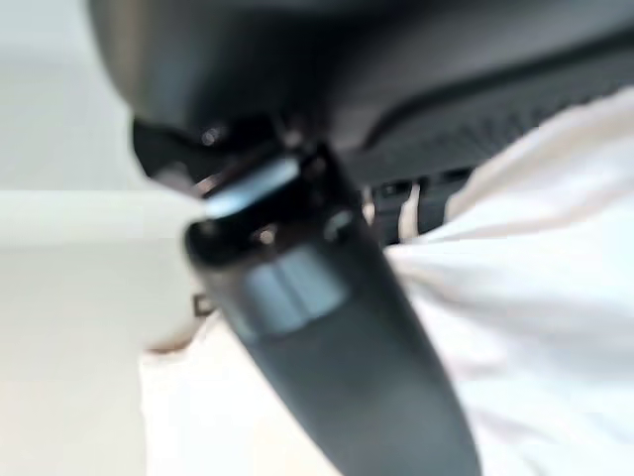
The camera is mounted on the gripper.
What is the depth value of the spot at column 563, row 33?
1.8 inches.

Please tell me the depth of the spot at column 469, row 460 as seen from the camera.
3.1 inches.

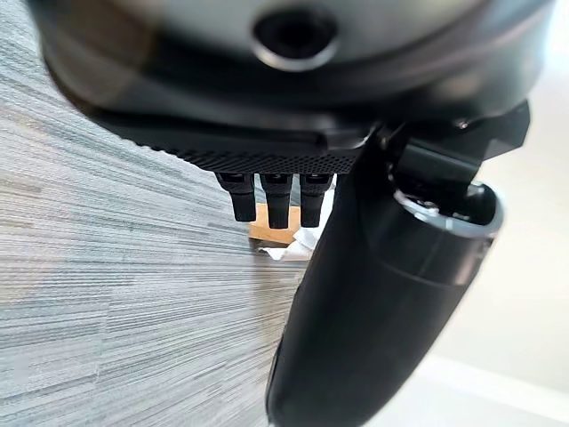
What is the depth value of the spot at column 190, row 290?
35.8 inches.

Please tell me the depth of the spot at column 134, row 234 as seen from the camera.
28.5 inches.

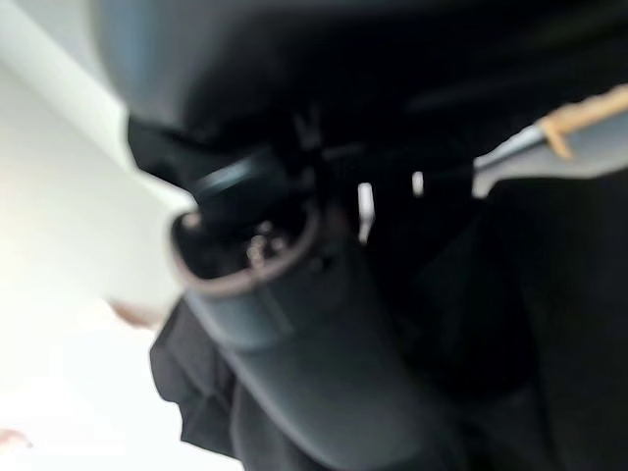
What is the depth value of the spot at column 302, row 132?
2.4 inches.

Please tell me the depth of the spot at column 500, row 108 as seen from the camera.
2.5 inches.

